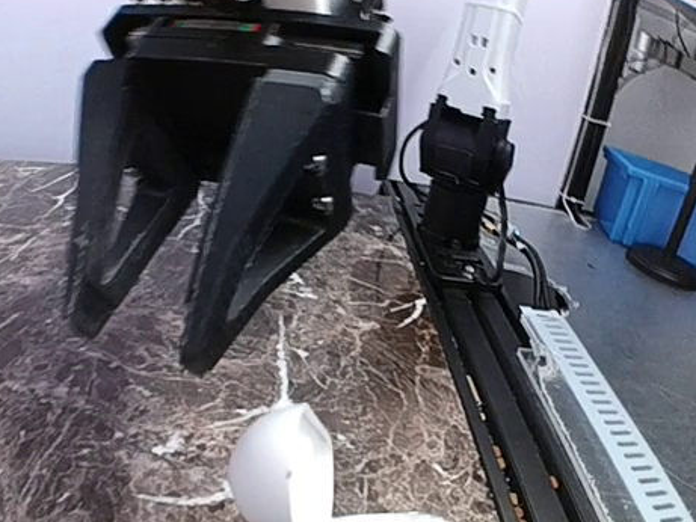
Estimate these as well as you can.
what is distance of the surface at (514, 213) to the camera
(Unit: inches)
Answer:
27.1 in.
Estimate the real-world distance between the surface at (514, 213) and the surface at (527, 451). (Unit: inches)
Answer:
18.2 in.
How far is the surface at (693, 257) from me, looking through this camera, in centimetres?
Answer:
64.0 cm.
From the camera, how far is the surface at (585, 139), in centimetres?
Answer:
70.6 cm.
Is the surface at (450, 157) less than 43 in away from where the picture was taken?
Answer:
Yes.
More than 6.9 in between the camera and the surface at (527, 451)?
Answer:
Yes.
